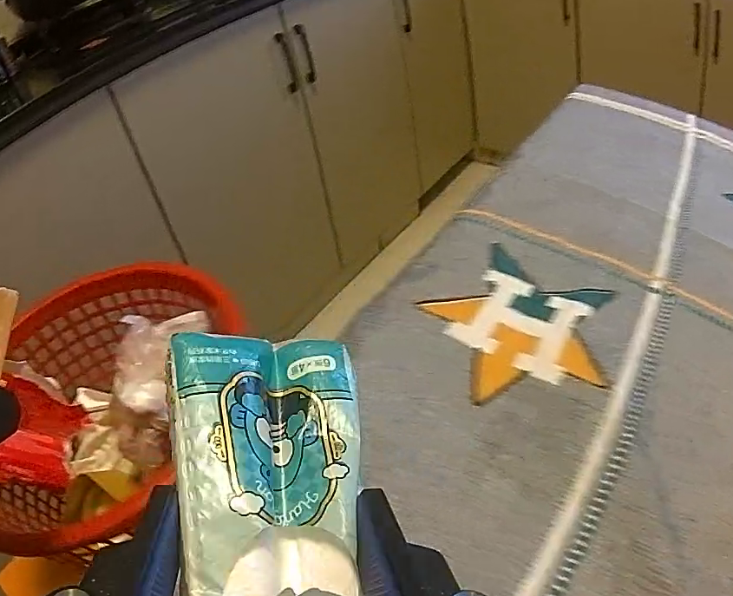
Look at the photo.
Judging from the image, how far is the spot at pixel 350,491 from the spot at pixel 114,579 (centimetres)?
About 5.7 cm

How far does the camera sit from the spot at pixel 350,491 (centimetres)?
About 11.4 cm

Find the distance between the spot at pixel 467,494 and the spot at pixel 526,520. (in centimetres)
About 2.7 cm

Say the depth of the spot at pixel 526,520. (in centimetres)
About 18.8 cm

